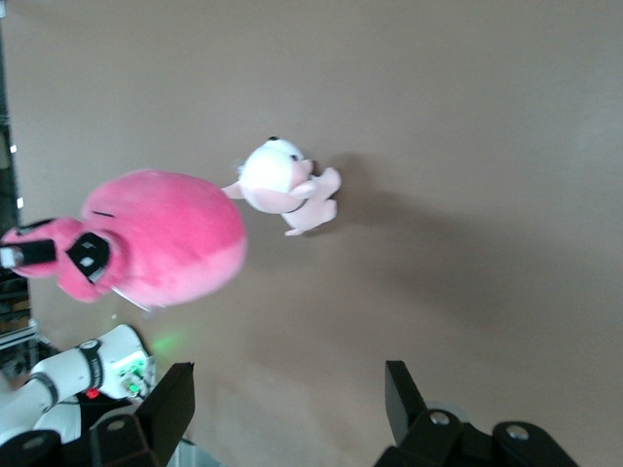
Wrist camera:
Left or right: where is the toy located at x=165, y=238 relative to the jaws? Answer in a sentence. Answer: Relative to my fingers, the toy located at x=165, y=238 is on my left.
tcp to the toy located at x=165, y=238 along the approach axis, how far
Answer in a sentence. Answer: For the fingertips to be even with the toy located at x=165, y=238, the arm must advance 0.18m.
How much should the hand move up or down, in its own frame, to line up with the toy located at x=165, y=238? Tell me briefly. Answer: The gripper should go 0.04m up.
